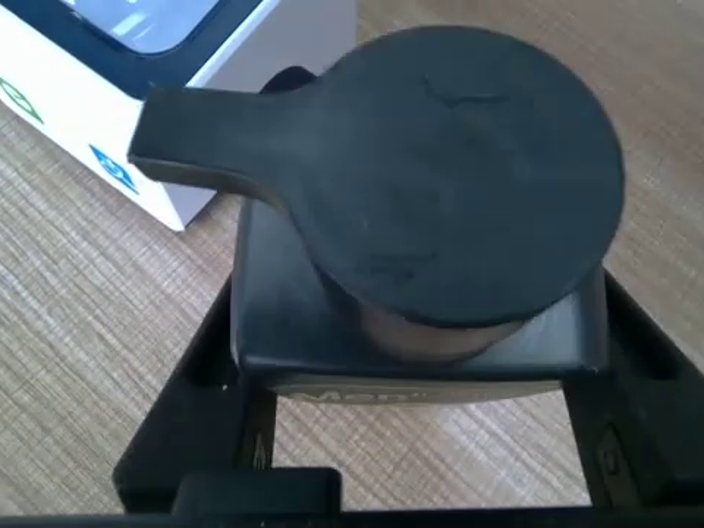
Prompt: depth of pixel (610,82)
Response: About 8.2 inches

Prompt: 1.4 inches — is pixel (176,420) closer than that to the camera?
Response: No

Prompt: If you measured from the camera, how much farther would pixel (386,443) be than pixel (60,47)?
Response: About 1.4 inches

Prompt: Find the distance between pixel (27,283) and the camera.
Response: About 6.5 inches

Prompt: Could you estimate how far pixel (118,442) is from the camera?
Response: About 6.0 inches

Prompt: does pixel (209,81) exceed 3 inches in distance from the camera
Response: Yes

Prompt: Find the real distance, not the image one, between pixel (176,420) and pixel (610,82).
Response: About 8.7 inches

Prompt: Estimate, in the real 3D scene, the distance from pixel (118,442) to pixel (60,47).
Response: About 4.5 inches

